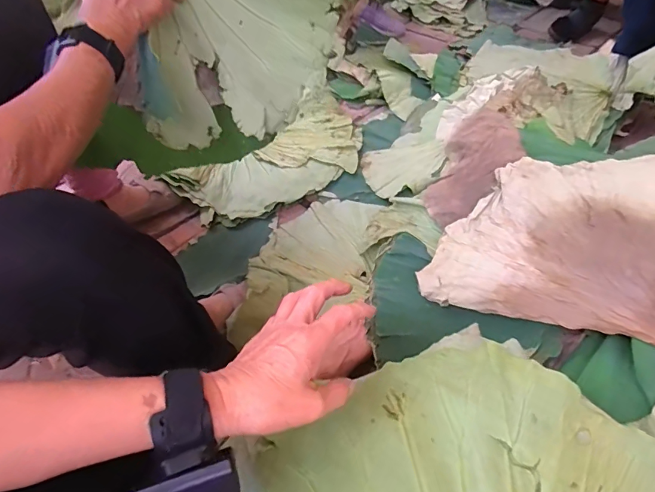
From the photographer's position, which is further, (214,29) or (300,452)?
(214,29)

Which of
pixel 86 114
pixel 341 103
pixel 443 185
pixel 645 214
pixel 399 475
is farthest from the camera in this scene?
pixel 341 103

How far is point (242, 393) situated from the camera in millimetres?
286

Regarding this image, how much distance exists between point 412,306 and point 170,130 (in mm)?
424

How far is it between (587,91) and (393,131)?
1.559 ft

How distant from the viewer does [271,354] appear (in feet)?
1.014

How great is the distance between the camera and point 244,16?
600mm

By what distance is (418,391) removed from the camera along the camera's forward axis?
1.287 feet

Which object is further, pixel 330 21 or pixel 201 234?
pixel 201 234

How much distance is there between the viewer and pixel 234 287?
0.683 meters

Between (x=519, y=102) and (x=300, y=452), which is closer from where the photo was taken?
(x=300, y=452)

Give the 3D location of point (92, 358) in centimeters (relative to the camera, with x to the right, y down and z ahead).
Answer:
(-19.0, 9.1, 34.7)

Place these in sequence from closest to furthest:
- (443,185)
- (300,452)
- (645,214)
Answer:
(300,452), (645,214), (443,185)

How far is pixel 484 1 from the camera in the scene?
5.872 ft

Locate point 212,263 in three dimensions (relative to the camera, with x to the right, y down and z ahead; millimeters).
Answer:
(-212, 31, 790)

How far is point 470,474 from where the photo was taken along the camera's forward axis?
1.079 ft

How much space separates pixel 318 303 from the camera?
0.363 metres

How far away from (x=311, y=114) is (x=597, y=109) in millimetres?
699

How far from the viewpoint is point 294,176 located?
950 millimetres

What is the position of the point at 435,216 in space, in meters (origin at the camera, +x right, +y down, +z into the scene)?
(0.182, -0.050, 0.722)

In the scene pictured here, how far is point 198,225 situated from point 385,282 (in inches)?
16.92

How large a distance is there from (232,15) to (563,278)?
580 mm

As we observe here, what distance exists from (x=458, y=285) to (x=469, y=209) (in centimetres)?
13.7
